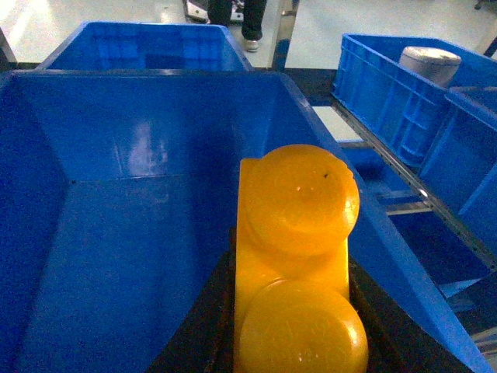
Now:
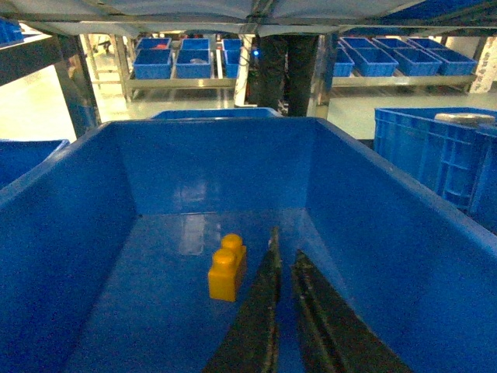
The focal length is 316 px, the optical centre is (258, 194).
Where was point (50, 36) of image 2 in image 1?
out of view
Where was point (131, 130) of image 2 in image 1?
[43, 83]
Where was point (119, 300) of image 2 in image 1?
[59, 306]
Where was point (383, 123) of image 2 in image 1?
[349, 55]
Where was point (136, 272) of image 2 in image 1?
[75, 266]
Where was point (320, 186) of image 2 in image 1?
hidden
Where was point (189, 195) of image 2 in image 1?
[130, 158]
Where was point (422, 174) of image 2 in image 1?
[381, 122]
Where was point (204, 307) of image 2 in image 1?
[158, 308]
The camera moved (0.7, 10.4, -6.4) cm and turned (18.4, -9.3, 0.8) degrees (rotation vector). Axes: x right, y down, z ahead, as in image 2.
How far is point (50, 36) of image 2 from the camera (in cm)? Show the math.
Same point in image 1: out of view, so can't triangulate
Estimated depth ~ 70.5 cm
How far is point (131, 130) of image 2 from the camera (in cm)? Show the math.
Same point in image 1: (43, 83)
Lens distortion: small
Without the rotation = (43, 83) rotated by (-18.4, 9.3, -0.8) degrees = (119, 196)
Shift in y = 196 - 130 = 66 px
Pixels from centre = 196 - 194 = 2 px
Depth = (focal length * move down - pixels from centre * move ahead) / shift = (316 * 10.4 - 2 * (-6.4)) / 66 = (3286.4 - (-12.8)) / 66 = 3299.2 / 66 = 50.0 cm
